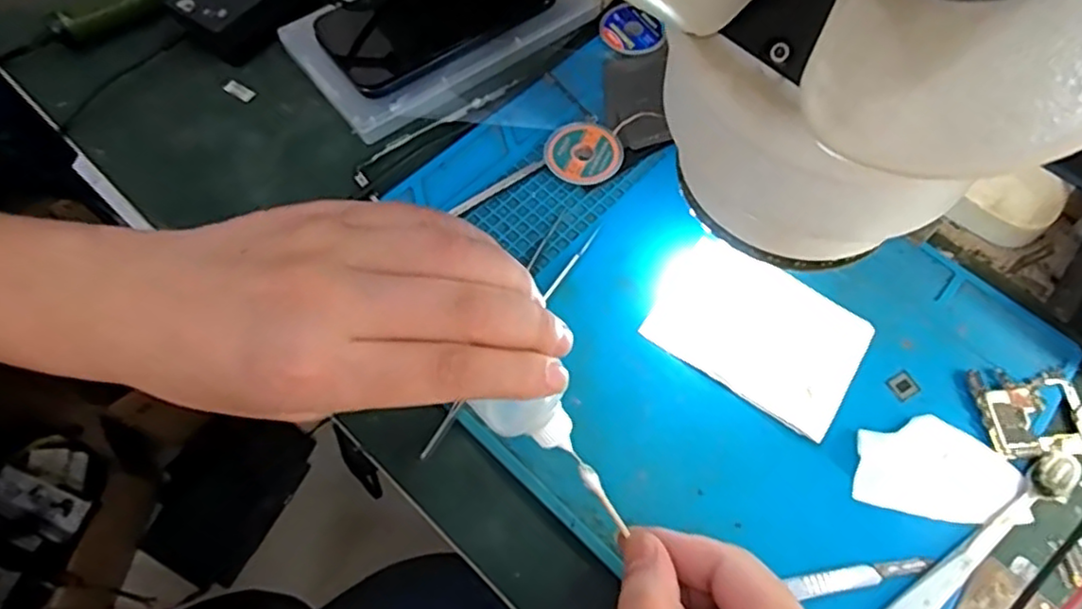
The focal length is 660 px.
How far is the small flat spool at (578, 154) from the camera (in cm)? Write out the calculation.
Endpoints: (543, 154), (624, 154)
Physical size ≈ 4.9 cm
Size in the image = 624 − 543 = 81 px
Depth = focal length × physical size / size in the image = 660 × 4.9 / 81 = 39.9 cm
